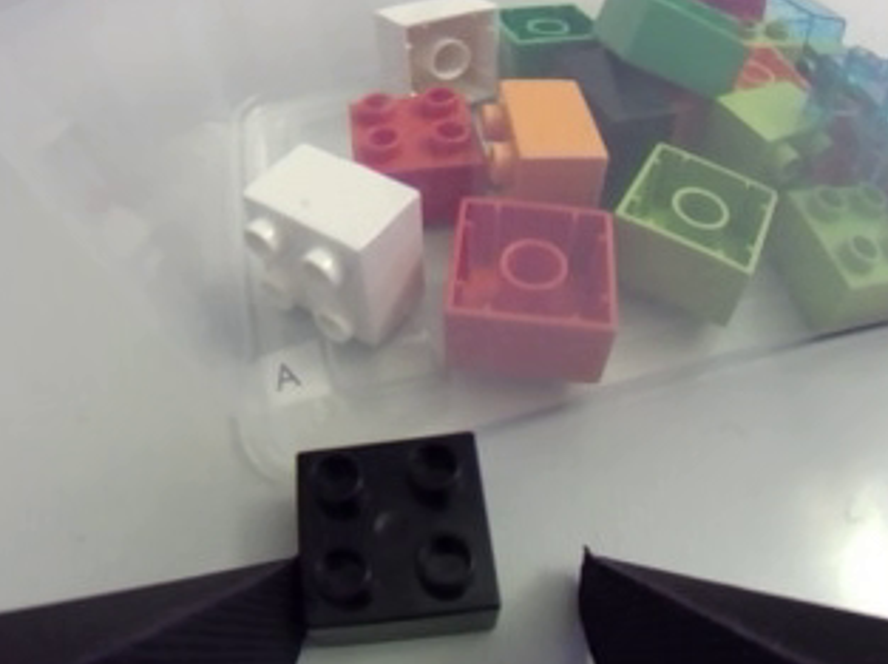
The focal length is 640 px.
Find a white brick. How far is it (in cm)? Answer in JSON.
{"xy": [333, 234], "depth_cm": 11.3}
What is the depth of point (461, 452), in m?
0.11
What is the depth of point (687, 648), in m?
0.07
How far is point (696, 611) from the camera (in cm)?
6.6
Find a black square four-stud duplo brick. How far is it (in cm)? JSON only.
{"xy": [401, 534], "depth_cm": 10.3}
